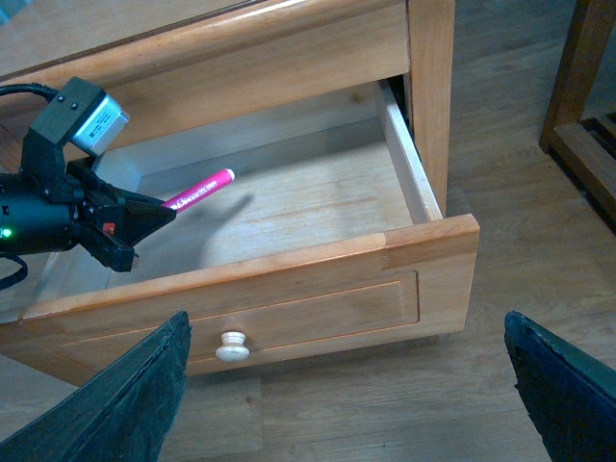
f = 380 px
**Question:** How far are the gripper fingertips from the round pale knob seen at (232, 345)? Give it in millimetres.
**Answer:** About 207 millimetres.

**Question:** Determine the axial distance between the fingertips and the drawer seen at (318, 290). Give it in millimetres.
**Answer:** 128 millimetres.

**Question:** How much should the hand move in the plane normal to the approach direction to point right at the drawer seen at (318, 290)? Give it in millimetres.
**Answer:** You'd move 2 millimetres to the left and 90 millimetres down.

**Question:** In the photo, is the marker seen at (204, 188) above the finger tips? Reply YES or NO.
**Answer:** YES.

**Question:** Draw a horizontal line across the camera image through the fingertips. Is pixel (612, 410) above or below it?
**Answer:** Pixel (612, 410) appears below the fingertips in the camera image.

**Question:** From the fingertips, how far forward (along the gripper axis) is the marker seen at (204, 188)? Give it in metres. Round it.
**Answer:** Something like 0.30 metres.

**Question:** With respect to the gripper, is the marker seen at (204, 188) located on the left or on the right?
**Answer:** The answer is left.

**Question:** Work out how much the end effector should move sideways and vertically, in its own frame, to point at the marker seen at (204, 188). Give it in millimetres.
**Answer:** To center the marker seen at (204, 188) on the tool axis, the gripper moves 121 millimetres to the left and 91 millimetres down.

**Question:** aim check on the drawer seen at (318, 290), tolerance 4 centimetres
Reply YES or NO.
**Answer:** NO

